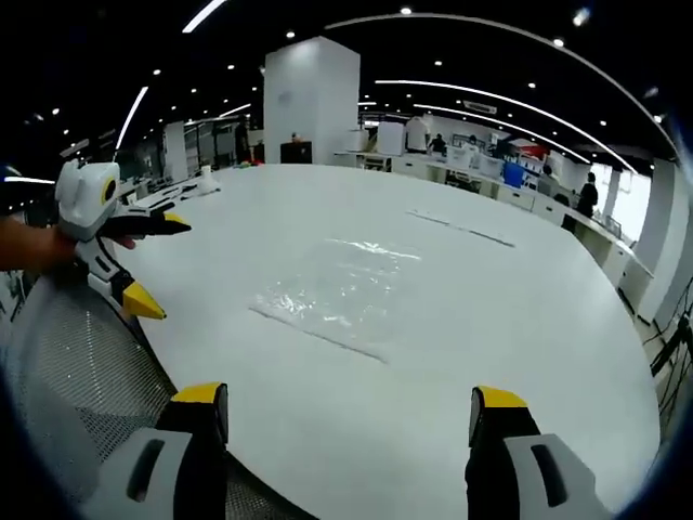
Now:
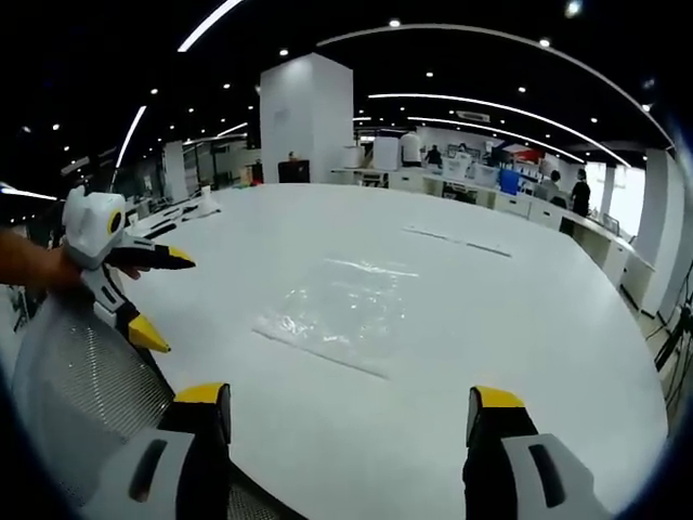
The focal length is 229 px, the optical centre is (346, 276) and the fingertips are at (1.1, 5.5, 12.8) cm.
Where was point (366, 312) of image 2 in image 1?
[366, 293]
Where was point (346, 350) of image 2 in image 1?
[345, 332]
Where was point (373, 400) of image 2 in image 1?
[371, 385]
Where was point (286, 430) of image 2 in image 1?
[282, 415]
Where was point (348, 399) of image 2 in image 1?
[346, 383]
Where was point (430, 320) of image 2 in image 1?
[431, 304]
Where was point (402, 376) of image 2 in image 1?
[400, 360]
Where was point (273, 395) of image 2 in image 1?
[269, 377]
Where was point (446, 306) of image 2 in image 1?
[448, 291]
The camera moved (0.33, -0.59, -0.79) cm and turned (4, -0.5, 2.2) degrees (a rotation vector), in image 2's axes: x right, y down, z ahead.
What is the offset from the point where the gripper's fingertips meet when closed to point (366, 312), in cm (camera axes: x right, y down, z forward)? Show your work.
In image 1: (366, 293)
Lens distortion: small
Corrected for the turn = (366, 293) rotated by (-4, 0.5, -2.2) degrees = (369, 308)
Parallax in y = 308 - 312 = -4 px, too small to triangulate
Estimated depth ≈ 29.3 cm
Right of the camera = (x - centre x) * depth / focal length = (366 - 346) * 29.3 / 229 = 2.6 cm
Down from the camera = (y - centre y) * depth / focal length = (312 - 276) * 29.3 / 229 = 4.6 cm
From the fingertips = (right, down, depth) - fingertips = (2.6, 4.6, 29.3) - (1.1, 5.5, 12.8) = (1.5, -0.9, 16.5) cm
Between the fingers? no
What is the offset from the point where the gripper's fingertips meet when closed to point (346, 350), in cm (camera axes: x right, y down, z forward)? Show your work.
In image 1: (345, 332)
Lens distortion: small
Corrected for the turn = (345, 332) rotated by (-4, 0.5, -2.2) degrees = (350, 349)
Parallax in x = 350 - 346 = 4 px, too small to triangulate
Estimated depth ≈ 23.7 cm
Right of the camera ≈ 0.0 cm
Down from the camera ≈ 7.9 cm
From the fingertips = (right, down, depth) - fingertips = (0.0, 7.9, 23.7) - (1.1, 5.5, 12.8) = (-1.1, 2.4, 10.9) cm
Between the fingers? no
